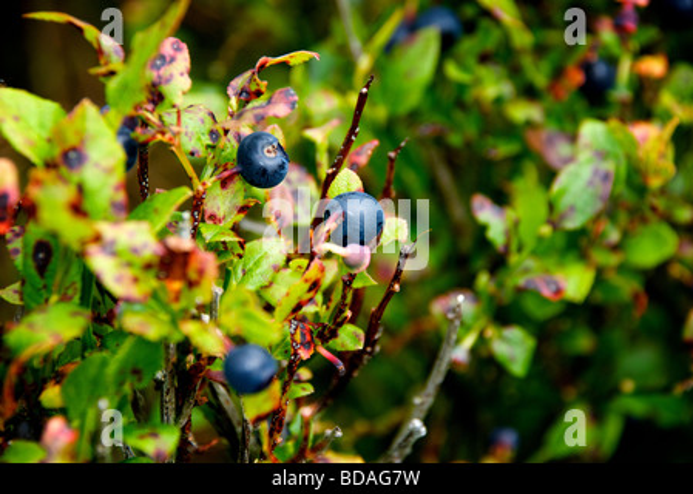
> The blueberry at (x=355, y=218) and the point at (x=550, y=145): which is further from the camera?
the point at (x=550, y=145)
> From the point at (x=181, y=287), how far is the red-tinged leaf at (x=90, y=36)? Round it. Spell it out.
four centimetres
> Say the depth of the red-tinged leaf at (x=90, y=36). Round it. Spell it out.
twelve centimetres
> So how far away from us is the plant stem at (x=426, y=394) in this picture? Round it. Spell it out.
sixteen centimetres
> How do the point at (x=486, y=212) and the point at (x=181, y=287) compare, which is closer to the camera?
the point at (x=181, y=287)
